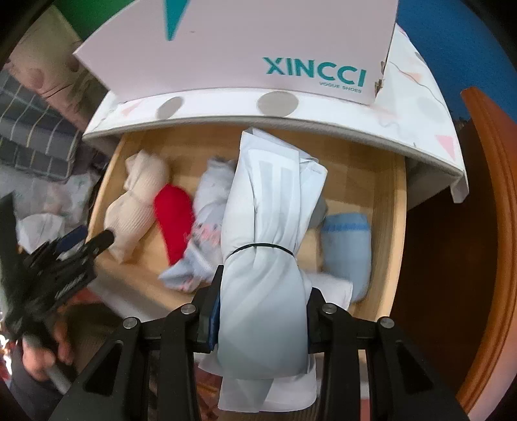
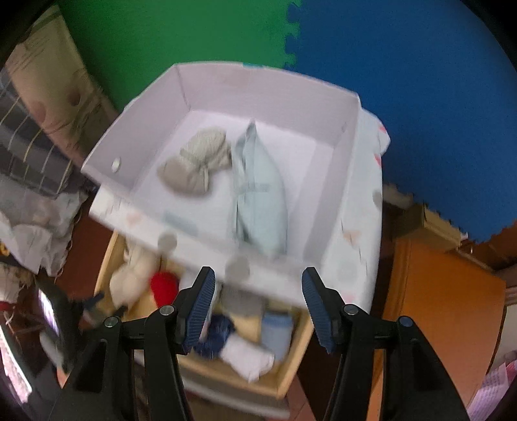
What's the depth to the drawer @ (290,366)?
10.2 inches
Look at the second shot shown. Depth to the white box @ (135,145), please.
9.9 inches
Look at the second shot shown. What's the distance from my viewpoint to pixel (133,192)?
11.0 inches
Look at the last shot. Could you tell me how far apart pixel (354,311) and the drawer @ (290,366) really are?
10.9 inches
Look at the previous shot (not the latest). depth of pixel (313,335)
2.7 inches
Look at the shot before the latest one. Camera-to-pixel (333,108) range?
5.1 inches
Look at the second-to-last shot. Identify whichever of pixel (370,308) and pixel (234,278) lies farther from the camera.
pixel (370,308)
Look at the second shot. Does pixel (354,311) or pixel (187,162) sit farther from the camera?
pixel (187,162)
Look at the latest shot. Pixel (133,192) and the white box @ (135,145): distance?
3.0 inches
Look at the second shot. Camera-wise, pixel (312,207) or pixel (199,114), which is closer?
pixel (312,207)
